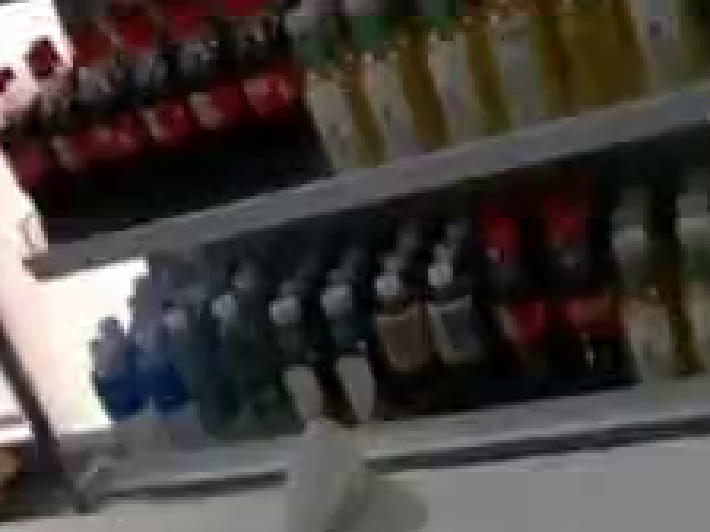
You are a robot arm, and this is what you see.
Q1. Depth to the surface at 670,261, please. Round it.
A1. About 47 in.

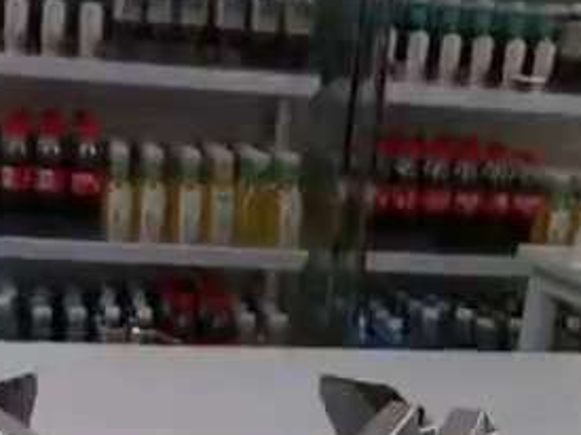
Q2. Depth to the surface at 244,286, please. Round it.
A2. About 66 in.

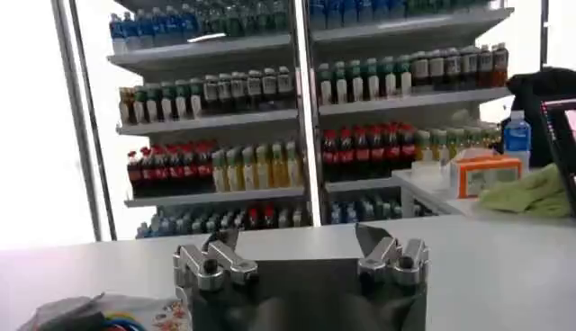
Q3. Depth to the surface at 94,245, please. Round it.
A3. About 27 in.

